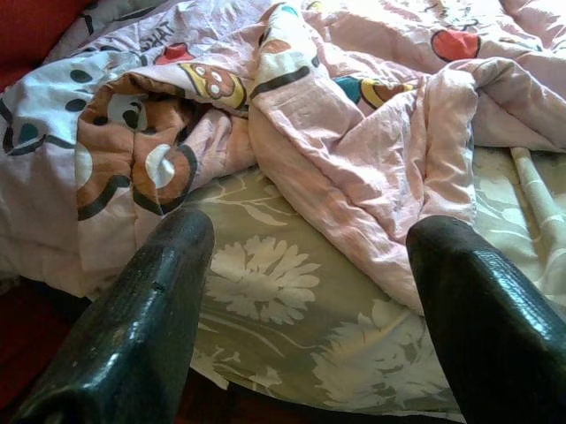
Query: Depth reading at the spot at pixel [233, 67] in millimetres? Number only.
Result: 402
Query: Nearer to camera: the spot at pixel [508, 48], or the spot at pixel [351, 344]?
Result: spot at pixel [351, 344]
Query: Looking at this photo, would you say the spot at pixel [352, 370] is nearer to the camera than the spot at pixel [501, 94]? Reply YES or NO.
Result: YES
